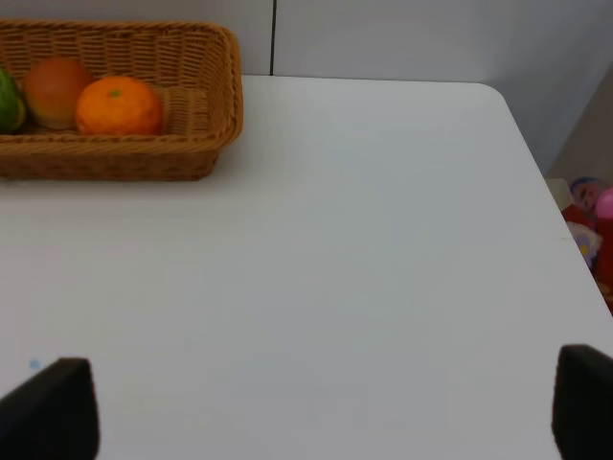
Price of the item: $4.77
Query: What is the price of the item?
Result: The item costs $4.77.
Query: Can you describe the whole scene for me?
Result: A mostly bare white tabletop fills the view, with a brown woven basket holding a few round, fruit-like items at the upper left. Two dark gripper tips show at the lower left and lower right edges. Beyond the right side of the table, some colourful red and pink items are partly visible.
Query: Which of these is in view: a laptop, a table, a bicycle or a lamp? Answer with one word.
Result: Table
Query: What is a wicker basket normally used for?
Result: Holding or carrying things
Query: What's the depth to the tan basket at <115, 161> (cm)?
Result: ~49.6 cm.
